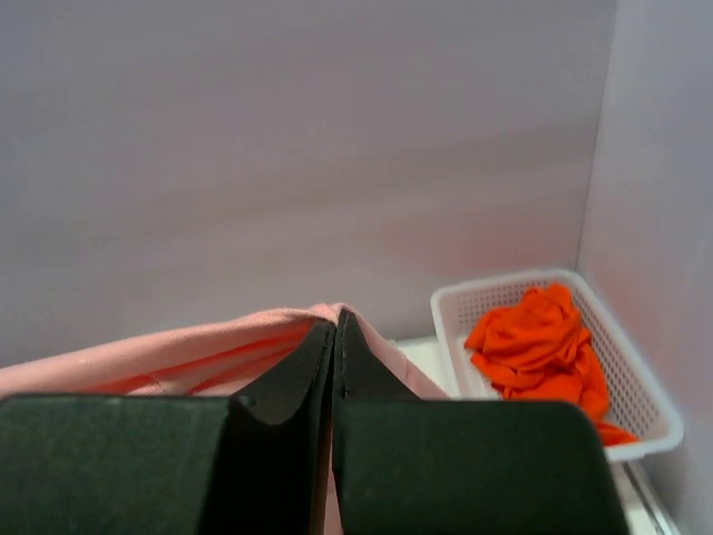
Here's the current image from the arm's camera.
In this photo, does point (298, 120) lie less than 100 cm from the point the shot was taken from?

Yes.

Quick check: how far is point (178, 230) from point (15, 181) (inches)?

9.4 in.

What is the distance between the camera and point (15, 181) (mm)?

644 mm.

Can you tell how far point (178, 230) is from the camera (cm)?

70.6 cm.

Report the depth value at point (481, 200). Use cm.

68.7 cm.

